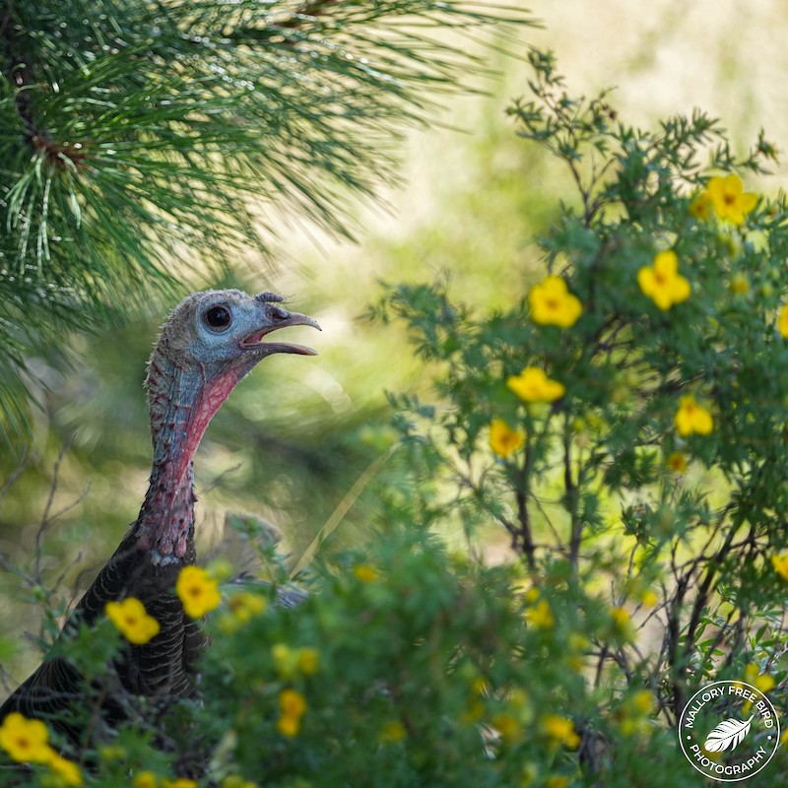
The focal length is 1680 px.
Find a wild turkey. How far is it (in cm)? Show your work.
Pixel: (164, 513)
Edges: (65, 733), (245, 294)
Size in pixels = sqrt((245 - 65)^2 + (733 - 294)^2) = 474 px
True size ≈ 27.0 cm
Depth = focal length * true size / size in pixels = 1680 * 27.0 / 474 = 95.7 cm
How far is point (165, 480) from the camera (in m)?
0.954
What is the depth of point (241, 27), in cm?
101.7
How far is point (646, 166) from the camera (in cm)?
77.2
